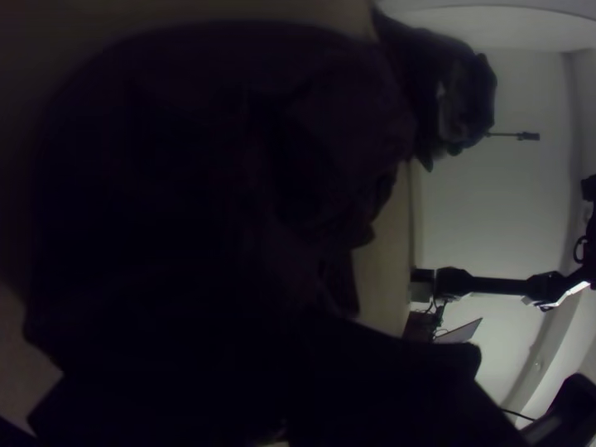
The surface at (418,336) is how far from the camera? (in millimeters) about 984 millimeters
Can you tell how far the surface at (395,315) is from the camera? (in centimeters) about 52.4 centimeters
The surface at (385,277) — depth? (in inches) about 16.3 inches
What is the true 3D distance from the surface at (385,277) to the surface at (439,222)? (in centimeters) about 125.9 centimeters
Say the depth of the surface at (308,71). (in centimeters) about 13.7 centimeters
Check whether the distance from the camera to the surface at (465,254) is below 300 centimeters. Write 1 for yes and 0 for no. 1
